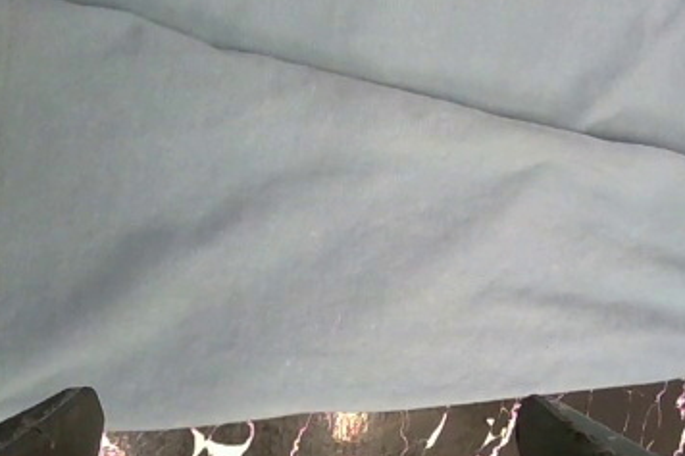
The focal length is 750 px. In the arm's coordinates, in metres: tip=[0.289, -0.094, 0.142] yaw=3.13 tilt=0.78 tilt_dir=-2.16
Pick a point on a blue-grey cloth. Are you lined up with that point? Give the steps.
Blue-grey cloth: at (279, 129)
Spot straight below the gripper: (133, 287)
Gap right in the image: about 0.055 m
Gap up in the image: about 0.054 m
Image right, in the arm's axes = (cos(yaw), sin(yaw)) = (cos(3.13), sin(3.13)) = (-1.000, 0.012)
Image up, in the arm's axes = (-sin(yaw), cos(yaw)) = (-0.012, -1.000)
Move = gap right * image right + gap up * image up = 0.055 * (-1.000, 0.012) + 0.054 * (-0.012, -1.000) = (-0.056, -0.053) m
Goal = tip + move = (0.289, -0.094) + (-0.056, -0.053) = (0.233, -0.147) m
Length of the move = sqrt((-0.056)^2 + (-0.053)^2) = 0.077 m
Lined up (within 0.02 m)? 0.077 >= 0.02, so no
